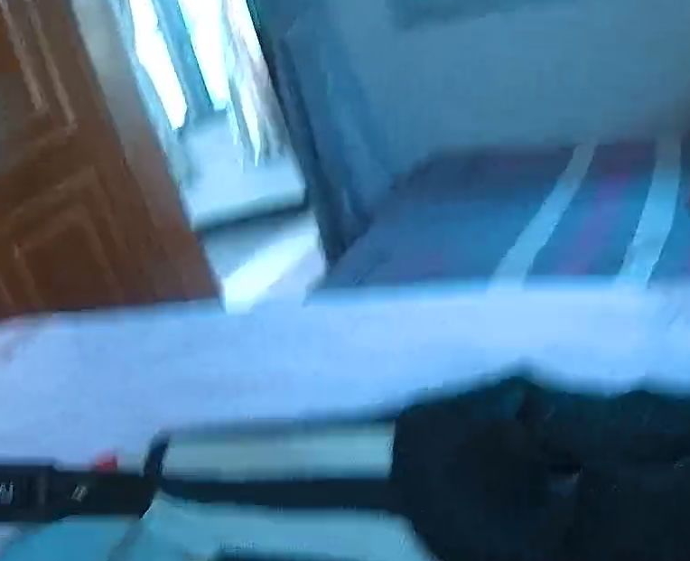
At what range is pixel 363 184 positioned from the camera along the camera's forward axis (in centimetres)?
179.9

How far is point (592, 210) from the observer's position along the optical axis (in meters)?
1.15

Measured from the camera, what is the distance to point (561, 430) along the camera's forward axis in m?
0.20

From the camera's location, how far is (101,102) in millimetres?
2234

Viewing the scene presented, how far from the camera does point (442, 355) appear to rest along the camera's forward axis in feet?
0.87

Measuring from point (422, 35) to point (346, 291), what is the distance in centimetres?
85.8

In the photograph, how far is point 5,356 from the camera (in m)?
0.52

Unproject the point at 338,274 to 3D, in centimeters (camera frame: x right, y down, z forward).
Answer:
(-1.3, -1.2, 124.8)

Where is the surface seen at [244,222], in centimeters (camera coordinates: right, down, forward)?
(-56.7, -33.5, 374.7)

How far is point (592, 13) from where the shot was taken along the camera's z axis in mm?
1455

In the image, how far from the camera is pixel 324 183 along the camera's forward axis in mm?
1806

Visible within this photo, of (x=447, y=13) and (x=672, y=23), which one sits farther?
(x=447, y=13)

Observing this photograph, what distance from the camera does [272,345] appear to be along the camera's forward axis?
33.8cm

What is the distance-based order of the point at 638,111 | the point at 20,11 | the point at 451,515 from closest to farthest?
the point at 451,515 → the point at 638,111 → the point at 20,11

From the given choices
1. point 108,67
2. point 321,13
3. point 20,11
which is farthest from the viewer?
point 108,67

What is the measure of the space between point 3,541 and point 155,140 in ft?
7.69

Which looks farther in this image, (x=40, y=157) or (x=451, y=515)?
(x=40, y=157)

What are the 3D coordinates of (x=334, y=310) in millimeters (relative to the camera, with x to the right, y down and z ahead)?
(-5, 15, 350)

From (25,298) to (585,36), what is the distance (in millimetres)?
1759

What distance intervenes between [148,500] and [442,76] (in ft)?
5.29

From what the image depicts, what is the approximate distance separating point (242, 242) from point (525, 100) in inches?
86.40

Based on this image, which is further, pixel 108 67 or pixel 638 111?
pixel 108 67

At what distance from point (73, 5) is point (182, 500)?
7.849 ft
